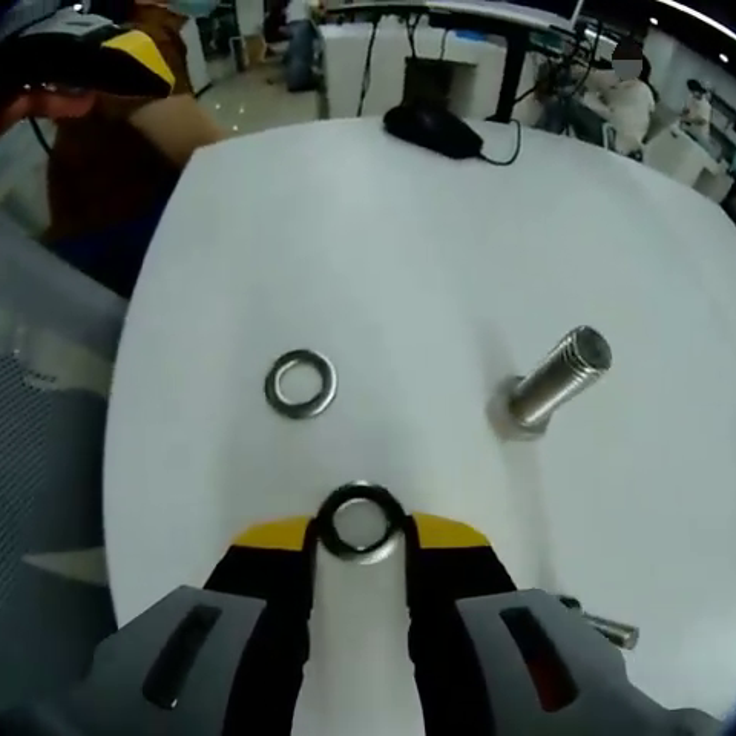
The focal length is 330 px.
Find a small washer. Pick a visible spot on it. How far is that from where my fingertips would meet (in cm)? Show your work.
Where the fingertips would meet: at (360, 523), depth ≈ 12.5 cm
Small washer: at (296, 410), depth ≈ 15.1 cm
Ahead = object depth - fingertip depth = 15.1 - 12.5 = 2.6 cm
Right of the fingertips ≈ -3.0 cm
Down from the fingertips ≈ -4.5 cm
Distance = √(ahead² + right² + down²) = √(2.6² + (-3.0)² + (-4.5)²) = 6.0 cm
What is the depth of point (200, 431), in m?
0.150
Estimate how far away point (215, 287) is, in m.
0.190
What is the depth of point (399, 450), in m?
0.142
